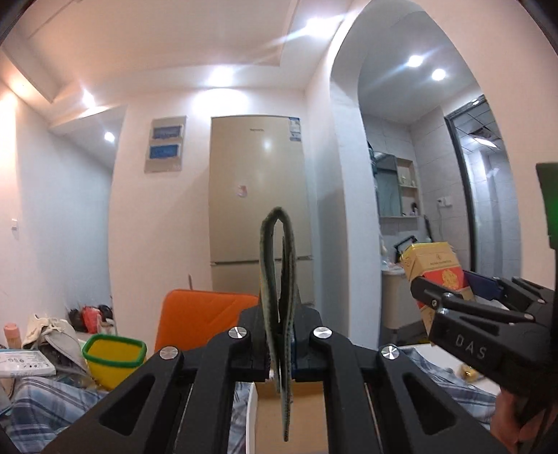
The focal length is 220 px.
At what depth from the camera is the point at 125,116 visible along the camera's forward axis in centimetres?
150.1

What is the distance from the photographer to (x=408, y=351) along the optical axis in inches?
15.99

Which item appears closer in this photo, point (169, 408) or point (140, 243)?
point (169, 408)

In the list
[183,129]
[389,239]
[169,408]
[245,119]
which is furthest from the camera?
[389,239]

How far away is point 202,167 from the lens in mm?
1583

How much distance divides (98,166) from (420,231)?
4.315 metres

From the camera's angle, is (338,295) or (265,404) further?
(338,295)

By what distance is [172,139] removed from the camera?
1.559m

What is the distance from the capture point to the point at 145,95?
1.553 metres

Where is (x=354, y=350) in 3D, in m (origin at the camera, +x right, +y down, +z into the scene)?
(0.026, 0.042, 0.065)

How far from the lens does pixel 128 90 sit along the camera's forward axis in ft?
4.705

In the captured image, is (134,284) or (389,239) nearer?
(134,284)

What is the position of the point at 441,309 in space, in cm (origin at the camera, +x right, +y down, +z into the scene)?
(9.2, 4.6, 9.4)

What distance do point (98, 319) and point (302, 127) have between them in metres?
2.938

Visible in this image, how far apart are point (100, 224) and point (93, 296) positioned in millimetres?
1081

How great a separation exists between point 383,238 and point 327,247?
2.038ft

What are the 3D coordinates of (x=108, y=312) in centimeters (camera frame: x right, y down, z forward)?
(-213.1, 105.6, 200.5)

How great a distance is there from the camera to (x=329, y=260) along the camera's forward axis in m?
1.530

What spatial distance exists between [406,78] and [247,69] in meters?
1.380

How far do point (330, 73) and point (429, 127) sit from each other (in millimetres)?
1284

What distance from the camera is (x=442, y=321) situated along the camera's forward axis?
0.290 feet

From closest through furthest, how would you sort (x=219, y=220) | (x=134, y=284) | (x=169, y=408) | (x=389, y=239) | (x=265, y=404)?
(x=169, y=408) < (x=265, y=404) < (x=219, y=220) < (x=134, y=284) < (x=389, y=239)

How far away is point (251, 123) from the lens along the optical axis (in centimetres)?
116.2
